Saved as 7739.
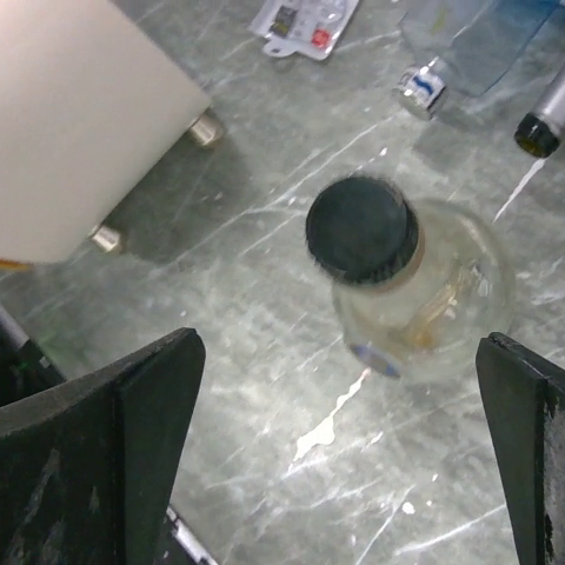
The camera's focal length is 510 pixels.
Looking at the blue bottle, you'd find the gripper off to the left in this shot.
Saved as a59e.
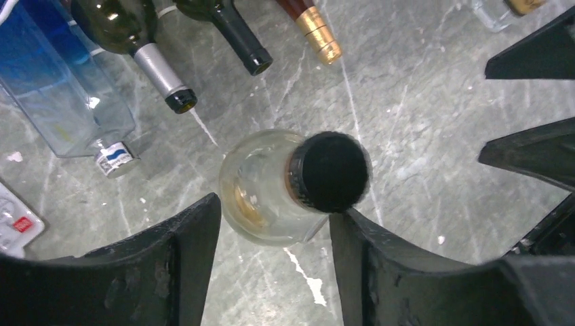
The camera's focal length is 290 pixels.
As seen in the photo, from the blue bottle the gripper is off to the right.
